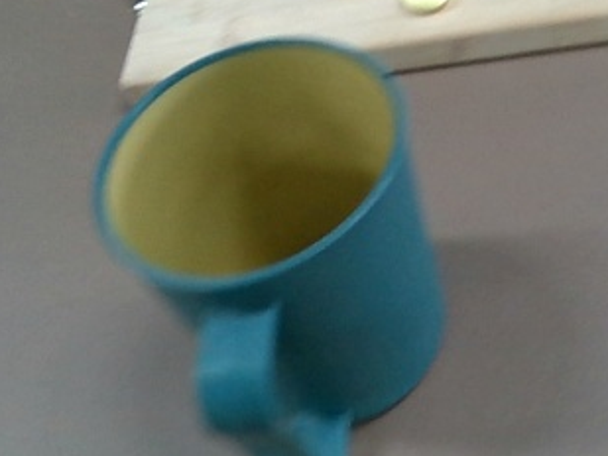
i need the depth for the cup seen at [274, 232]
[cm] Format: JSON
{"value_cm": 27.8}

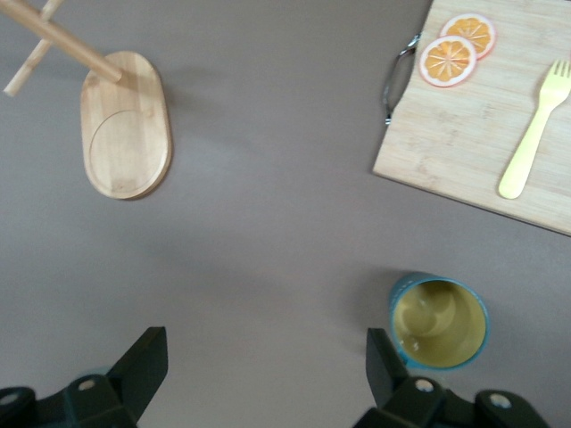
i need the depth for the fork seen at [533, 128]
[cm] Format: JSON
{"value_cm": 36.7}

